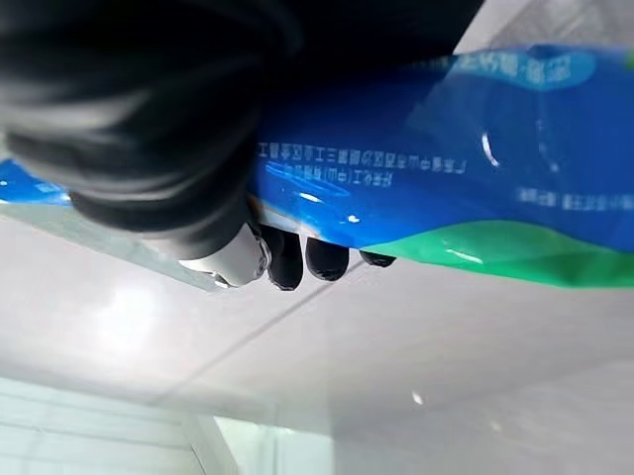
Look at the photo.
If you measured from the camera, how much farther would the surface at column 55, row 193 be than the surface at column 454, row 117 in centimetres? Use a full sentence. The camera's distance to the surface at column 55, row 193 is greater than its distance to the surface at column 454, row 117 by 4.4cm.
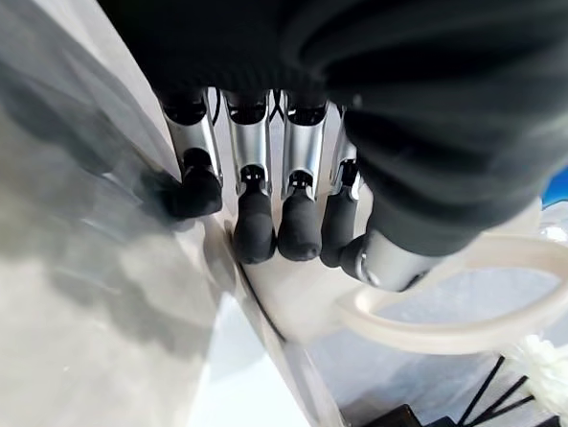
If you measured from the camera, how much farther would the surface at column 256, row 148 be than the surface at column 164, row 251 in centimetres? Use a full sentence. The camera's distance to the surface at column 256, row 148 is greater than its distance to the surface at column 164, row 251 by 4.1cm.
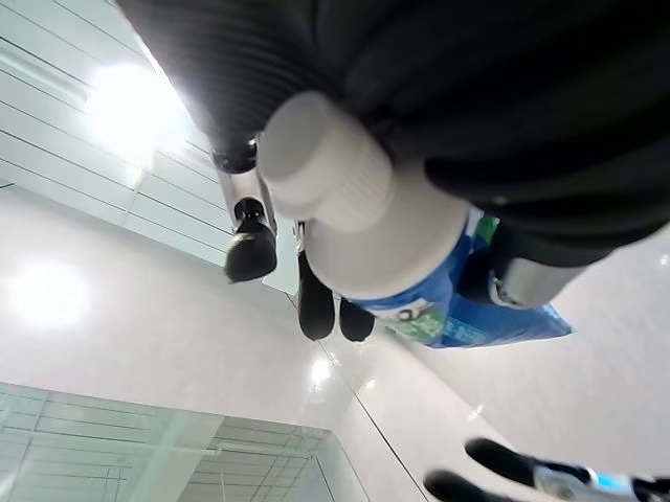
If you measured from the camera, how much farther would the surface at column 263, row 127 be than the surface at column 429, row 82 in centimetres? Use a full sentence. The camera's distance to the surface at column 263, row 127 is greater than its distance to the surface at column 429, row 82 by 2.7cm.
